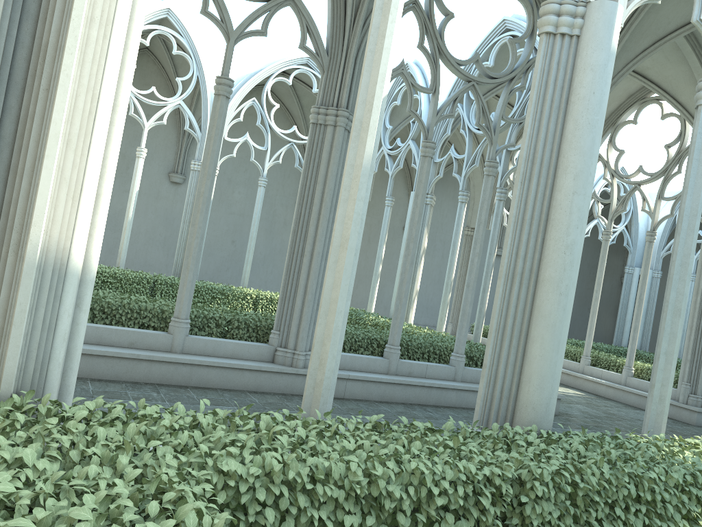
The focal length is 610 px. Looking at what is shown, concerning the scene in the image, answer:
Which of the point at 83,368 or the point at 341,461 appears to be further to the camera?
the point at 83,368

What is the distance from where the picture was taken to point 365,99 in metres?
3.95

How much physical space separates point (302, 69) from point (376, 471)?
52.8 feet

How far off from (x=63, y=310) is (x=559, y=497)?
9.56 ft

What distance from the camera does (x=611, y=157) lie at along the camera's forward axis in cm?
1601

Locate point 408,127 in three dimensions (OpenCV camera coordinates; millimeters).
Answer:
(2082, -4948, 22108)

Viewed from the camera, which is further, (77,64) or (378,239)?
(378,239)

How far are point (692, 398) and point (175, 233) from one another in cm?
1553

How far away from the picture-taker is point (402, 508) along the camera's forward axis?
3.00m

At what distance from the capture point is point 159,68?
64.8 ft

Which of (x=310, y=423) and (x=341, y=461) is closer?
(x=341, y=461)

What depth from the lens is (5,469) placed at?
221 centimetres

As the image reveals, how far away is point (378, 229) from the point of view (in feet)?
77.7

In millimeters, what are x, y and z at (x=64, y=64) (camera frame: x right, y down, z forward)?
(-1365, -948, 2893)

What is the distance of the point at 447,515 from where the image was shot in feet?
10.1

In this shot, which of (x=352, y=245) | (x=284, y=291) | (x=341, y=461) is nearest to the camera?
(x=341, y=461)

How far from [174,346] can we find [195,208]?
1835mm

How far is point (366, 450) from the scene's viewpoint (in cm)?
306

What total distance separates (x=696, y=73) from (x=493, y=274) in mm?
14495

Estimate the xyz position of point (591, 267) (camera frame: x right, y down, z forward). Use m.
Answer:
(11.43, 0.21, 28.85)

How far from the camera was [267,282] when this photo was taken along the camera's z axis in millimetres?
21799

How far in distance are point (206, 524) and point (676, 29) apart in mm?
11588

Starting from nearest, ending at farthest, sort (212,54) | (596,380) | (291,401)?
1. (291,401)
2. (596,380)
3. (212,54)
